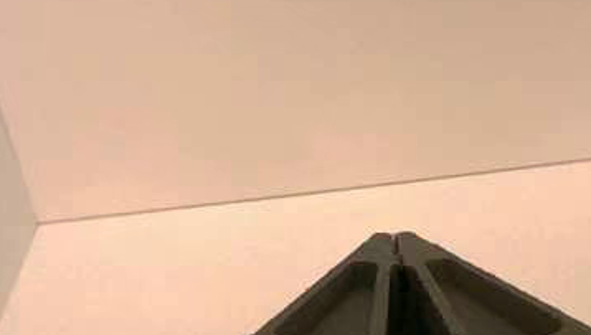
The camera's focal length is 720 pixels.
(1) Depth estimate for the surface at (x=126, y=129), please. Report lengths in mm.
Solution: 701 millimeters.
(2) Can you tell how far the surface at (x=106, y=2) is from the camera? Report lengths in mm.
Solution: 628 millimeters.
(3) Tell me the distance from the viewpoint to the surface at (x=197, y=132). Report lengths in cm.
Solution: 70.6 centimeters.
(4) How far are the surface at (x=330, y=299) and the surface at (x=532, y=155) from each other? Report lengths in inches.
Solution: 26.8 inches.
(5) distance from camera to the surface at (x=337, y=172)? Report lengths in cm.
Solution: 74.0 centimeters.
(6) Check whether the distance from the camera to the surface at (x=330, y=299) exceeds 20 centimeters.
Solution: Nope.
